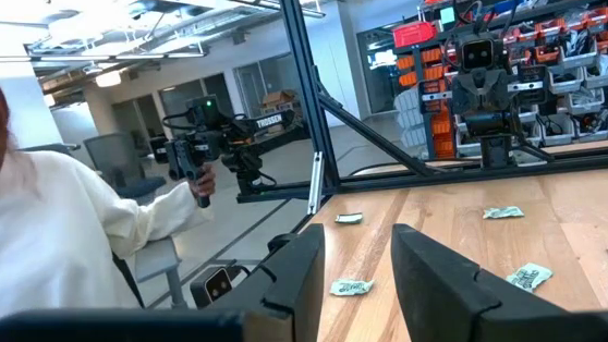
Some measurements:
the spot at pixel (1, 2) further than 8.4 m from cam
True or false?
False.

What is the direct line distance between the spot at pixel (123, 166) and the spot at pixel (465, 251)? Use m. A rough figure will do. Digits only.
3.7

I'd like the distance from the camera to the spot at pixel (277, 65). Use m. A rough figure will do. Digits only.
4.7

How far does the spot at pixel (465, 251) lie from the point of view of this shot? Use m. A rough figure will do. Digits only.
0.5

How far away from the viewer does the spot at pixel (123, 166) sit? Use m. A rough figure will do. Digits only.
3.6

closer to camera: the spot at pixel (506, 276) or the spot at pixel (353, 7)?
spot at pixel (506, 276)

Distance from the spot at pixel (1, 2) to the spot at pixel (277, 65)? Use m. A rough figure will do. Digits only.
2.9

